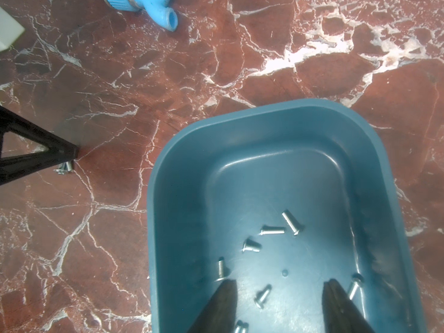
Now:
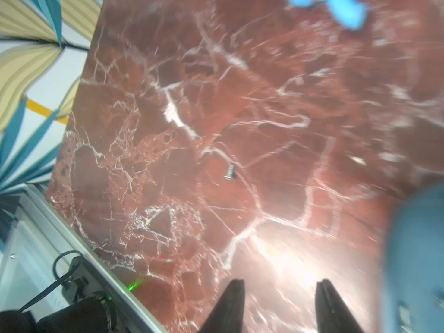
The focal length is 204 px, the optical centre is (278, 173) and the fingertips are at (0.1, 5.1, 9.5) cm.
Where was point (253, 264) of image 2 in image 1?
[88, 260]
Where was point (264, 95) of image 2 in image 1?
[98, 89]
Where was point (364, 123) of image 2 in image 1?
[185, 105]
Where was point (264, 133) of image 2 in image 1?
[98, 124]
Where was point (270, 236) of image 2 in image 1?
[104, 226]
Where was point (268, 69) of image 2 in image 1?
[102, 65]
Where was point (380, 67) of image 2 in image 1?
[193, 59]
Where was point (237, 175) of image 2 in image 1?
[71, 169]
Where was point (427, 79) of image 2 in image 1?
[228, 67]
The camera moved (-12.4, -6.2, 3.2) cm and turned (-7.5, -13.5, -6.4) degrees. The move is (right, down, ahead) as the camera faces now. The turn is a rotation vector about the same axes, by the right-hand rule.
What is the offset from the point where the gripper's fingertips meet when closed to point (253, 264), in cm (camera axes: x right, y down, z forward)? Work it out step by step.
Same point in image 1: (88, 260)
Lens distortion: small
With the camera's turn undone = (88, 260) rotated by (7.5, 13.5, 6.4) degrees = (162, 204)
Disparity in x = 162 - 253 = -91 px
Pixels from centre = 162 - 278 = -116 px
Depth = (focal length * move right - pixels from centre * move ahead) / disparity = (204 * (-12.4) - (-116) * 3.2) / (-91) = (-2529.6 - (-371.2)) / (-91) = -2158.4 / (-91) = 23.7 cm
Right of the camera: about -2.9 cm
Down from the camera: about 9.8 cm
From the fingertips = (right, down, depth) - fingertips = (-2.9, 9.8, 23.7) - (0.1, 5.1, 9.5) = (-3.0, 4.7, 14.2) cm
Is that point where the fingertips would close? no
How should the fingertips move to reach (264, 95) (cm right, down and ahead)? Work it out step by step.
Same point in image 1: (98, 89)
Lens distortion: small
With the camera's turn undone = (98, 89) rotated by (7.5, 13.5, 6.4) degrees = (172, 56)
Disparity in x = 172 - 264 = -92 px
Pixels from centre = 172 - 278 = -106 px
Depth = (focal length * move right - pixels from centre * move ahead) / disparity = (204 * (-12.4) - (-106) * 3.2) / (-92) = (-2529.6 - (-339.2)) / (-92) = -2190.4 / (-92) = 23.8 cm
Right of the camera: about -1.7 cm
Down from the camera: about -8.5 cm
From the fingertips = (right, down, depth) - fingertips = (-1.7, -8.5, 23.8) - (0.1, 5.1, 9.5) = (-1.8, -13.6, 14.3) cm
Is that point where the fingertips would close? no
